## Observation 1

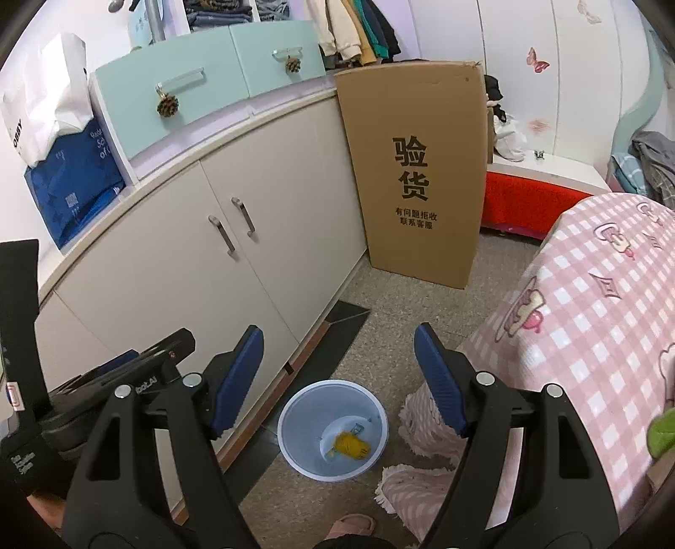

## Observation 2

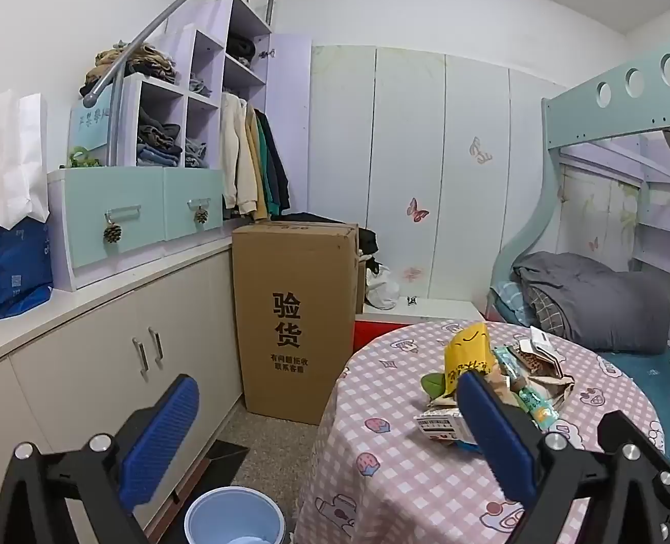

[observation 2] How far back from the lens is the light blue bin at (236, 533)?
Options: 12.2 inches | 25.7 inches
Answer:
25.7 inches
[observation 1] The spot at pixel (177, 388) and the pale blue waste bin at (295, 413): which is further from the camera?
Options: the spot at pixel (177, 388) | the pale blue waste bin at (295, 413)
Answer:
the pale blue waste bin at (295, 413)
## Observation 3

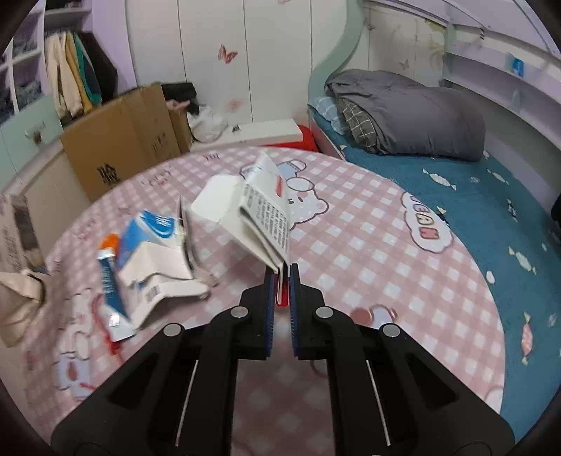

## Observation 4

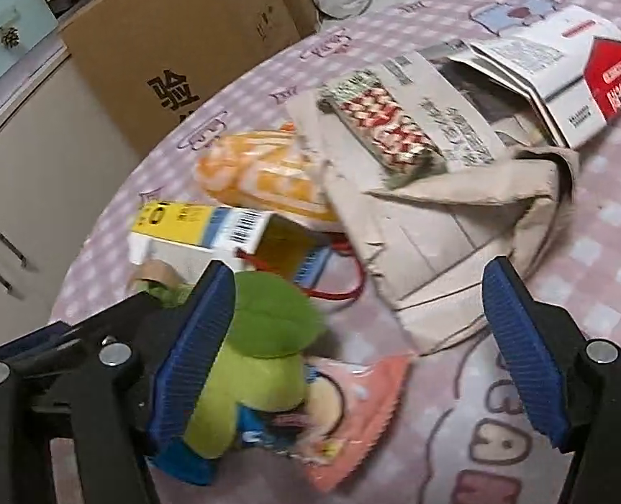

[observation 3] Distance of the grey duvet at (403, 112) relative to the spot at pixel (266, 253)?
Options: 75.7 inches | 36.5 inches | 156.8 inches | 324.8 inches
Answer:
36.5 inches
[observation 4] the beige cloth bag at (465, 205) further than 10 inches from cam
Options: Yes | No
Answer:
No
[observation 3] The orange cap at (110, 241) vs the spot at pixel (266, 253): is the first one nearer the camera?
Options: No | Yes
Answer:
No
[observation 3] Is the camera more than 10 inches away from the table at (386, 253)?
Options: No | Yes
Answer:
No
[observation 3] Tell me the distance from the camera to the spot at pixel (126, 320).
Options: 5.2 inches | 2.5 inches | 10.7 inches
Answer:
5.2 inches
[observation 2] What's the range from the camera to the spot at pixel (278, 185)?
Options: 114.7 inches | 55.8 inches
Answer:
55.8 inches
